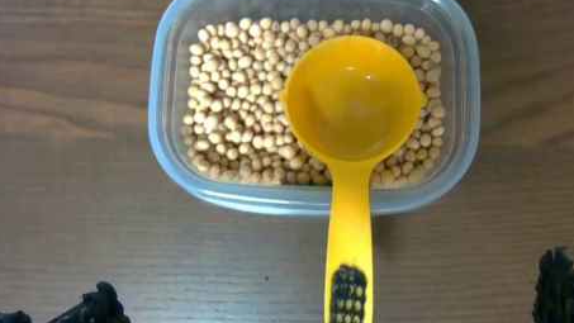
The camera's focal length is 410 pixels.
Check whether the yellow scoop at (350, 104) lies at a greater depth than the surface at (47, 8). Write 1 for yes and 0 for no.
0

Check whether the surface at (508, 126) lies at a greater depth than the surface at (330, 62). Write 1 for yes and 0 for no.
1

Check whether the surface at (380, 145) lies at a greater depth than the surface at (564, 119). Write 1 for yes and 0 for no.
0

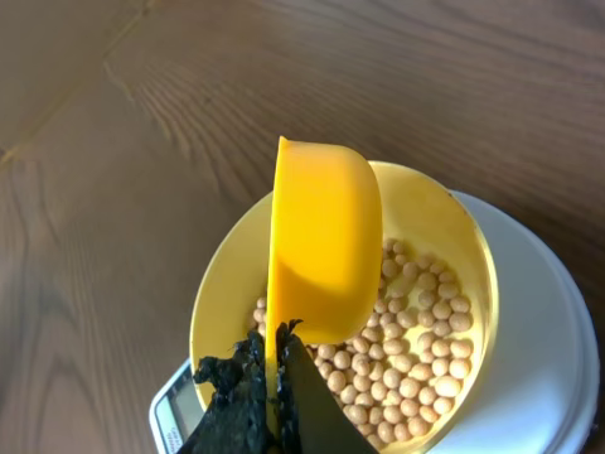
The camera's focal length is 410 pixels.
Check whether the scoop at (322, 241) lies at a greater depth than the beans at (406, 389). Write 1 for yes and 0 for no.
0

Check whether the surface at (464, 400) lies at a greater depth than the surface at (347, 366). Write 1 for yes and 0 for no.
0

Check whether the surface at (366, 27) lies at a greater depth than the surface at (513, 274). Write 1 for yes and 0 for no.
1

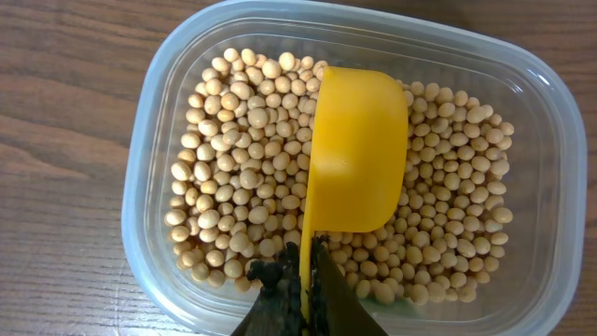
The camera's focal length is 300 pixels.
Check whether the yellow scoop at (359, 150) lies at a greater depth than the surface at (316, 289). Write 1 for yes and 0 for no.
1

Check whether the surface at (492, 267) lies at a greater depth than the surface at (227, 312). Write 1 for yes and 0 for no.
1

